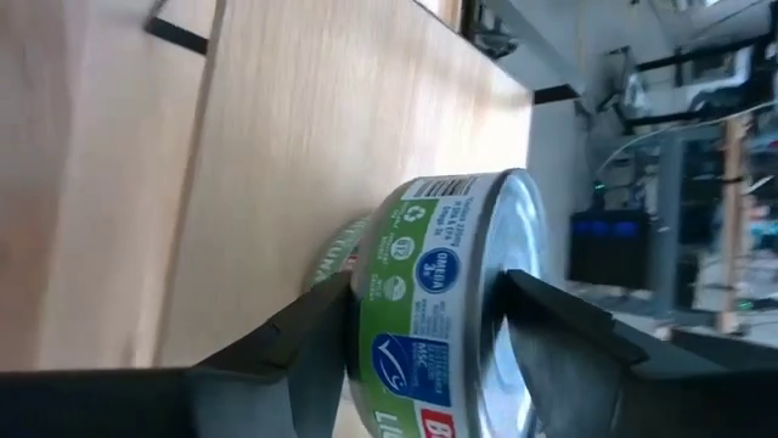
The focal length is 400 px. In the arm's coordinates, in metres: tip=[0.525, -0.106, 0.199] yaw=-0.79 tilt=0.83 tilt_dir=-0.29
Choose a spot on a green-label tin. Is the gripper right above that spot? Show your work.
Green-label tin: at (444, 304)
Where the gripper would land: (315, 268)
Offset right in the image ≈ -0.018 m (measured in the arm's xy plane; from this camera angle, the point appears right of the landing spot)
Offset up in the image ≈ 0.001 m
Image right, in the arm's axes = (cos(yaw), sin(yaw)) = (cos(-0.79), sin(-0.79)) = (0.704, -0.710)
Image up, in the arm's axes = (-sin(yaw), cos(yaw)) = (0.710, 0.704)
Move = offset right * image right + offset up * image up = -0.018 * (0.704, -0.710) + 0.001 * (0.710, 0.704) = (-0.012, 0.013) m
New position = tip + move = (0.525, -0.106) + (-0.012, 0.013) = (0.513, -0.093) m
Length of the move = sqrt((-0.012)^2 + 0.013^2) = 0.018 m
Lined up (within 0.02 m)? 0.018 < 0.02, so yes
